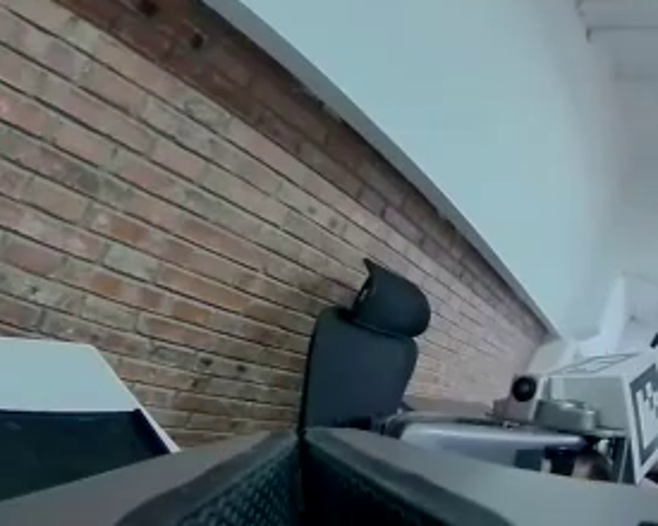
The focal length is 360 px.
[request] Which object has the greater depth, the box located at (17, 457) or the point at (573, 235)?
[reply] The point at (573, 235)
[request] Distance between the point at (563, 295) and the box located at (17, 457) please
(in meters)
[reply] 2.503m
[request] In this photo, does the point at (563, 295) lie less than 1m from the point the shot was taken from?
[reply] No
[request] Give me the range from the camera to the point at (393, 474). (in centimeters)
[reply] 7.5cm
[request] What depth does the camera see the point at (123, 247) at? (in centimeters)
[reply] 63.5cm
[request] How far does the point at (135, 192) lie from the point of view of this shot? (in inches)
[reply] 24.5in
